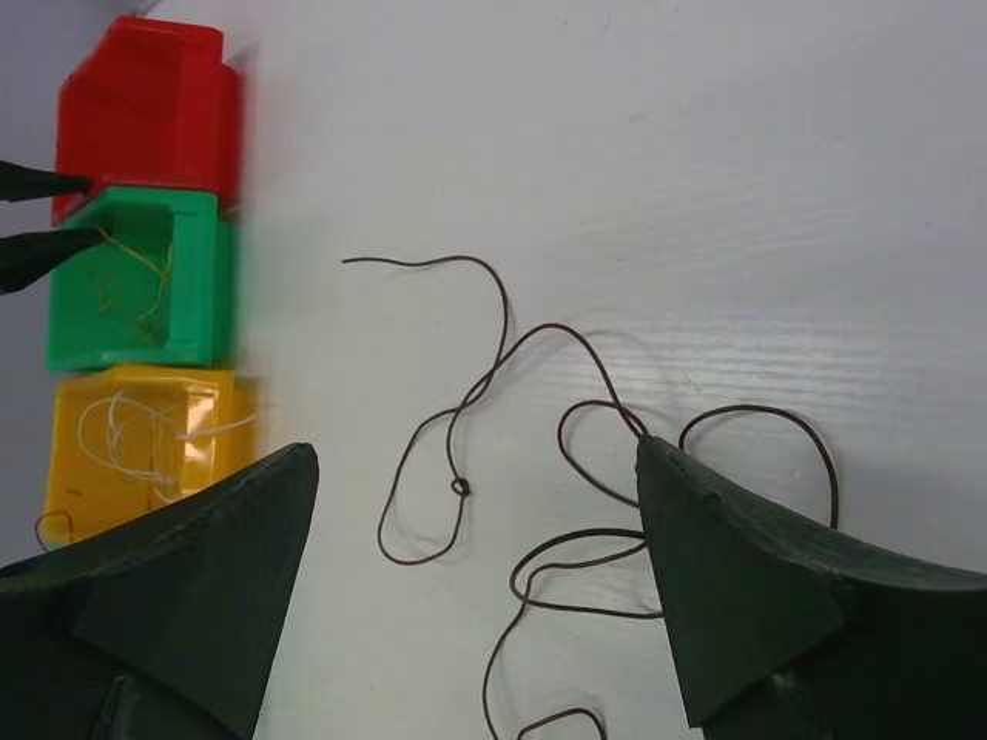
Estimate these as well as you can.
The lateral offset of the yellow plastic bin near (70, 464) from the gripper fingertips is 32 cm to the left.
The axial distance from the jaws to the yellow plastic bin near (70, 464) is 16 cm.
